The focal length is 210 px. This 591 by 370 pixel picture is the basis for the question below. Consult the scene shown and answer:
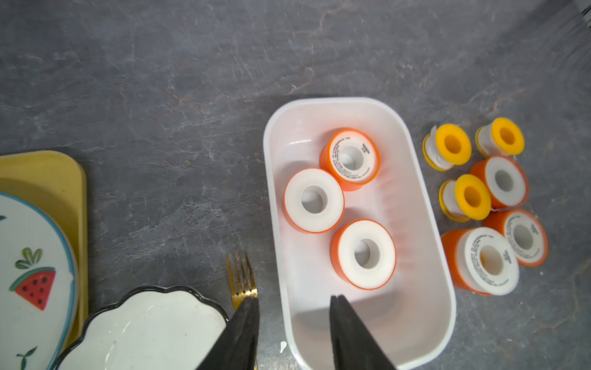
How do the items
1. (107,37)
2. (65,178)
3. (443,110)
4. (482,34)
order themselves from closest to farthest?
(65,178) < (107,37) < (443,110) < (482,34)

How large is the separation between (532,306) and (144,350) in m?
0.473

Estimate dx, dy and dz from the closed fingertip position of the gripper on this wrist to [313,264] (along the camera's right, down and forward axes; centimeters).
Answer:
(2.3, 3.5, 14.7)

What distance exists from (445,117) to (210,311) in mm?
409

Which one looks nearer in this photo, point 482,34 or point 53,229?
point 53,229

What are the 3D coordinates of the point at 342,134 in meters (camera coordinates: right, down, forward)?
(0.062, -0.062, 0.261)

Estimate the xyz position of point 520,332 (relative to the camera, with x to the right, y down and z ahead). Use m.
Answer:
(0.296, 0.177, 0.269)

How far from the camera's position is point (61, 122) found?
0.236 metres

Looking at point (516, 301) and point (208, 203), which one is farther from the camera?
point (516, 301)

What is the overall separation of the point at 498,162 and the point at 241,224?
0.370 metres

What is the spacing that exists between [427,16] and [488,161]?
0.276 m

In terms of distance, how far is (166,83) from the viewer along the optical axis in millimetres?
268

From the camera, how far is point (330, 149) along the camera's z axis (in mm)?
255

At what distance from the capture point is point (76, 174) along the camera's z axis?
218 millimetres

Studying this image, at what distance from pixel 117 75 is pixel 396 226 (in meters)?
0.389

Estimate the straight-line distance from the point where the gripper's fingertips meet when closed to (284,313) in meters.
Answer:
0.087

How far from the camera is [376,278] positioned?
8.86 inches

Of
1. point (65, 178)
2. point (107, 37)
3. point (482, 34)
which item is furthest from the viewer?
point (482, 34)

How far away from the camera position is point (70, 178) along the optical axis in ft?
0.717

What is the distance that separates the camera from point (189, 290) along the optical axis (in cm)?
17.9

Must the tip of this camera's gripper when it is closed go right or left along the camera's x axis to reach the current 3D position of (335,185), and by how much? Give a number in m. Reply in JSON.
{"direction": "right", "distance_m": 0.049}

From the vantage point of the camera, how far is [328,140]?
0.910ft

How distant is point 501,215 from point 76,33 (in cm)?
60.6

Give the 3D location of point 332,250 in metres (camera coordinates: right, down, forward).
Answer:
(0.045, 0.068, 0.238)

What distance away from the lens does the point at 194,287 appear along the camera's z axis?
0.220 meters

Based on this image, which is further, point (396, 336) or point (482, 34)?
point (482, 34)

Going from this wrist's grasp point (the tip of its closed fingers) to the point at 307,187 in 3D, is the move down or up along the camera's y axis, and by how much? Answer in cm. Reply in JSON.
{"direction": "up", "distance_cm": 5.0}
